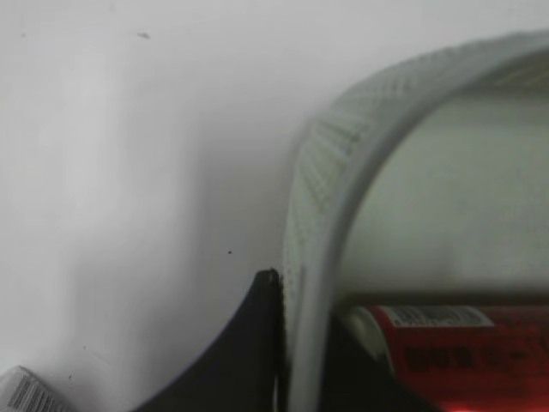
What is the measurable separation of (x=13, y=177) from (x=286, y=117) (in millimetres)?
107

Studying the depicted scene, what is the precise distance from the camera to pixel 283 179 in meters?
0.181

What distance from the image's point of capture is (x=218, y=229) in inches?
6.99

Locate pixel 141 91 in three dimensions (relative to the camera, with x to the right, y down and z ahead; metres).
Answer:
(-0.052, -0.040, 0.164)

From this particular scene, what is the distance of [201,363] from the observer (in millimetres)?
75

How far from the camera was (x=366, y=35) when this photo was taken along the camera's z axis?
183 millimetres

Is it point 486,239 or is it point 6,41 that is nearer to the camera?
point 6,41

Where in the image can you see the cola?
[455,352]

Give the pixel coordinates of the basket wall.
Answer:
(330, 172)

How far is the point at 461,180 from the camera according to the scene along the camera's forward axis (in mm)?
172

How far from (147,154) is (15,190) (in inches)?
1.93

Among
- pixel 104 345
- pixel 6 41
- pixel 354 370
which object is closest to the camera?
pixel 354 370

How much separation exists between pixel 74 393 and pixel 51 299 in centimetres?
4.1

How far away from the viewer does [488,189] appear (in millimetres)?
174

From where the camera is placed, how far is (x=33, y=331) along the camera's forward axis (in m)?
0.165

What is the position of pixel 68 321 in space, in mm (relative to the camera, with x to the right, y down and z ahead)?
(-83, 51, 168)

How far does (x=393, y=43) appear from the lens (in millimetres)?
186

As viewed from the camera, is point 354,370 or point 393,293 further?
point 393,293

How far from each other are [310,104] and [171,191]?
0.227 ft
